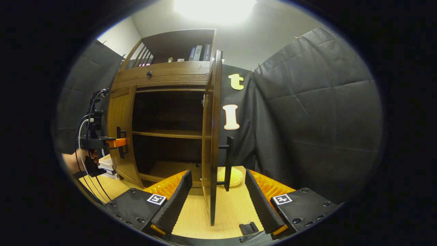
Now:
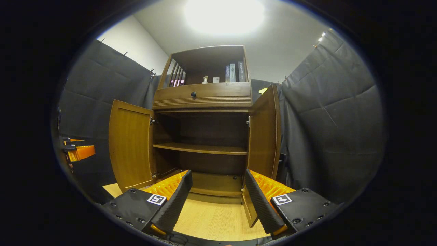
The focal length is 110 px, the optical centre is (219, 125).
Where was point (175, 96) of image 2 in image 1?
[132, 77]
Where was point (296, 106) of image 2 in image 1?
[265, 93]
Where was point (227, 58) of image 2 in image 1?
[195, 41]
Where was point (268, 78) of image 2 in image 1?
[241, 65]
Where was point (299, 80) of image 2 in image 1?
[272, 67]
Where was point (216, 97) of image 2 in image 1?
[172, 76]
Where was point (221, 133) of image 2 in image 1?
[181, 117]
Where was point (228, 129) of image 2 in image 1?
[188, 113]
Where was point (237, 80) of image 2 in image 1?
[200, 60]
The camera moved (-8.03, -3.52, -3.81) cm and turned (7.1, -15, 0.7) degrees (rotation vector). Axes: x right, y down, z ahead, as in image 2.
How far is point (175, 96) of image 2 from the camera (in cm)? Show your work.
Match in image 1: (132, 77)
Lens distortion: too large to triangulate
Depth ≈ 51.8 cm
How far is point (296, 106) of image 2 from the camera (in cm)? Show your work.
Match in image 1: (265, 93)
Lens distortion: too large to triangulate
Depth ≈ 97.2 cm
